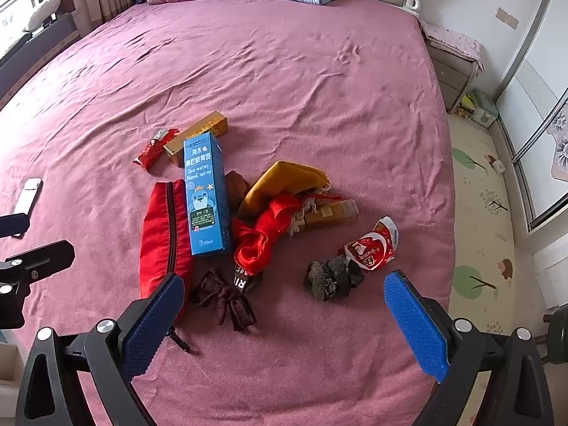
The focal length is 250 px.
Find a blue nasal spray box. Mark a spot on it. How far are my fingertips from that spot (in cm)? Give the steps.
Where the fingertips would meet: at (286, 272), depth ≈ 12.9 cm
Blue nasal spray box: at (205, 194), depth ≈ 31.7 cm
Ahead = object depth - fingertip depth = 31.7 - 12.9 = 18.8 cm
Right of the fingertips ≈ -10.4 cm
Down from the fingertips ≈ -4.8 cm
Distance = √(ahead² + right² + down²) = √(18.8² + (-10.4)² + (-4.8)²) = 22.0 cm
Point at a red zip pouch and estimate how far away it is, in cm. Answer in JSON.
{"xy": [163, 235], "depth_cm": 32.4}
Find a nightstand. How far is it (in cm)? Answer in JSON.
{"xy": [453, 59], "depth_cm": 111.4}
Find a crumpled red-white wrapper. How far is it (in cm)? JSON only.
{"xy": [371, 249], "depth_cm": 33.6}
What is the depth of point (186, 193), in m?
0.324
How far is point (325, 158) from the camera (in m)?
0.444
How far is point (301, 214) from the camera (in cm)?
35.0
